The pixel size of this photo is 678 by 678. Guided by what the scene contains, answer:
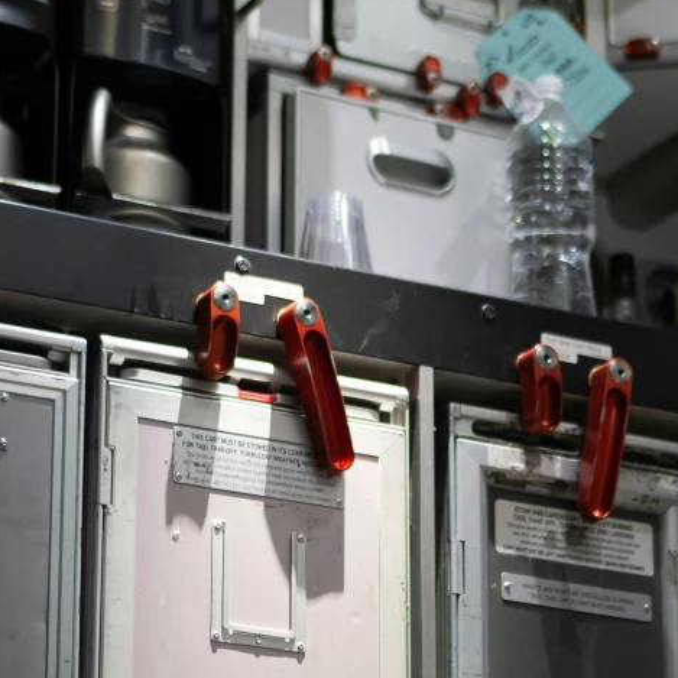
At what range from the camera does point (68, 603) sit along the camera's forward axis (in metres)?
2.18

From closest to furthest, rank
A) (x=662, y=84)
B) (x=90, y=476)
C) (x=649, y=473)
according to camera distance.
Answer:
1. (x=90, y=476)
2. (x=649, y=473)
3. (x=662, y=84)

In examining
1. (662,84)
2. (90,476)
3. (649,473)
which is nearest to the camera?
(90,476)

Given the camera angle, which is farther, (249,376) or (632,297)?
(632,297)

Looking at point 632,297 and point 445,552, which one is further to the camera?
point 632,297

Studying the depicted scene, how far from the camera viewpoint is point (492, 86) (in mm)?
3027

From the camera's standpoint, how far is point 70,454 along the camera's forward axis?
7.33 feet

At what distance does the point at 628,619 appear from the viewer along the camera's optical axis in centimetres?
261

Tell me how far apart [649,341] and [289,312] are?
25.2 inches

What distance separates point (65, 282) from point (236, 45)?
24.0 inches

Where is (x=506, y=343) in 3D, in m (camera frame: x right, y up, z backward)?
(0.25, -0.01, -2.62)

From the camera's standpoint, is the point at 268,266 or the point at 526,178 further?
the point at 526,178

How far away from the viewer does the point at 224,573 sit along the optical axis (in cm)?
229

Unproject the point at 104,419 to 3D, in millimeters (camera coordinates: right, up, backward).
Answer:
(-299, -103, -2273)

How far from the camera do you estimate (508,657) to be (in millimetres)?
2493

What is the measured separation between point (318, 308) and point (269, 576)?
38 cm

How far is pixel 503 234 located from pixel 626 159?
2.31ft

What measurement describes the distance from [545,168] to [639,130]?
0.52 m

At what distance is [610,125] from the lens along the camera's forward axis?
11.3 ft

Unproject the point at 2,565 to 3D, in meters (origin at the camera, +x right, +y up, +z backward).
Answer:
(-0.41, -0.28, -2.16)

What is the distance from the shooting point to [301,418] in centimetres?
242

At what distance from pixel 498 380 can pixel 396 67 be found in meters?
0.65

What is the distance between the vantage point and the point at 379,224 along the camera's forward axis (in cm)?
284
